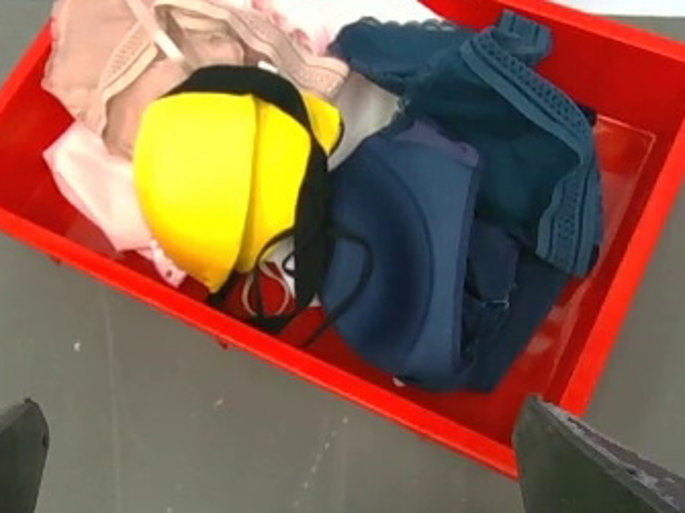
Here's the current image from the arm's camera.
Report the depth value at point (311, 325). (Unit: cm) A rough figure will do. 53
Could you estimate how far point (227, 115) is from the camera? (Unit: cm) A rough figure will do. 49
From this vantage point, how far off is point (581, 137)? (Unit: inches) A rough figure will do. 18
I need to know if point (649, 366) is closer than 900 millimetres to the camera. yes
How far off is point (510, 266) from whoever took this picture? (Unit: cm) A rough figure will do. 49
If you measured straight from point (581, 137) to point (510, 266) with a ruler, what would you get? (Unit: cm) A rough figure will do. 9
